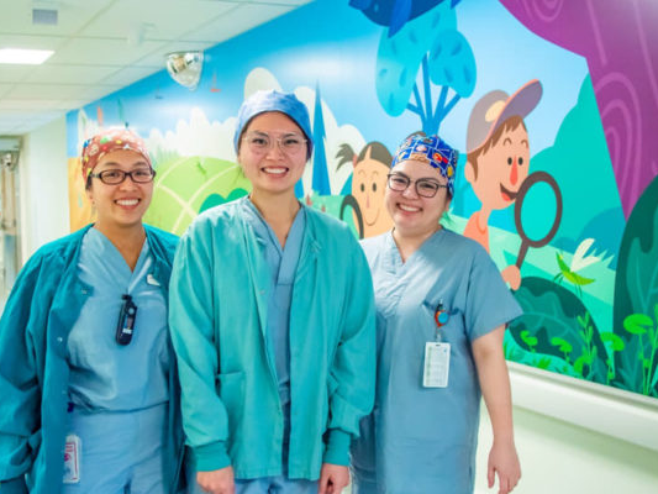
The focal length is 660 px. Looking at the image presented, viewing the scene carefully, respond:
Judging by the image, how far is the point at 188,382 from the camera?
1.51 m

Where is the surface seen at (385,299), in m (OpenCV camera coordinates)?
(0.16, 0.15, 1.86)

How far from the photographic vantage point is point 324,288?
5.26 ft

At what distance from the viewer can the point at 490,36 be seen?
8.89 ft

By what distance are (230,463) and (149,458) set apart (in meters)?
0.29

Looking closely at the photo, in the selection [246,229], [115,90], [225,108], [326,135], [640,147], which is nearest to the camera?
[246,229]

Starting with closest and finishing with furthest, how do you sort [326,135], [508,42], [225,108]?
[508,42], [326,135], [225,108]

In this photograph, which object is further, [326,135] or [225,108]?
[225,108]

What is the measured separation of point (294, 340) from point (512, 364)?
142cm

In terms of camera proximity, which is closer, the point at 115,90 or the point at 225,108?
the point at 225,108

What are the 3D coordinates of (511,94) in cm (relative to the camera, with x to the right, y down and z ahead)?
(73, -61, 262)

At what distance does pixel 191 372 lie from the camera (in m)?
1.50

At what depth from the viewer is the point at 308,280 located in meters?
1.59

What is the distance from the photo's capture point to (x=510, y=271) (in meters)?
2.67

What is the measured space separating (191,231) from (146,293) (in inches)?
10.6

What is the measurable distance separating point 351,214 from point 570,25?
165 cm

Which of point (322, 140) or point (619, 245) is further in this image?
point (322, 140)

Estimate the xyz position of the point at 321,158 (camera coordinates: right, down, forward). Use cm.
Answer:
(-4, -53, 396)

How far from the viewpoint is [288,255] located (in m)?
1.61

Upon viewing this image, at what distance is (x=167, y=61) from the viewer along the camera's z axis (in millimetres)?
5564

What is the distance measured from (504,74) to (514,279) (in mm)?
826

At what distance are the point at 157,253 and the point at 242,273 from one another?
0.39 metres

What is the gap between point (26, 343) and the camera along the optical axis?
1643 mm
